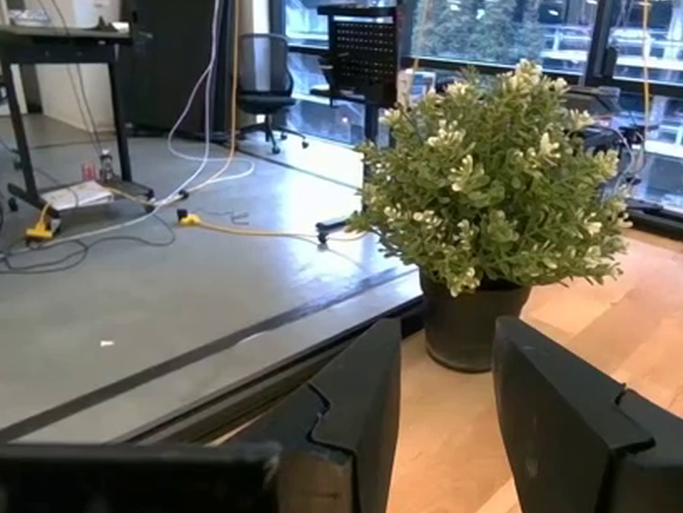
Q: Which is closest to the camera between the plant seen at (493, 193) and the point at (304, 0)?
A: plant seen at (493, 193)
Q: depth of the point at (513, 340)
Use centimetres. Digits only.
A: 9.0
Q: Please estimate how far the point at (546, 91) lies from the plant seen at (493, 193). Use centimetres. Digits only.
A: 8.0
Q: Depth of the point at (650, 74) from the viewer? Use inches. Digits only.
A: 102.7
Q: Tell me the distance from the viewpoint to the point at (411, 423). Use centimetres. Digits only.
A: 35.1
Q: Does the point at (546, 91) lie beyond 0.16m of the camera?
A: yes
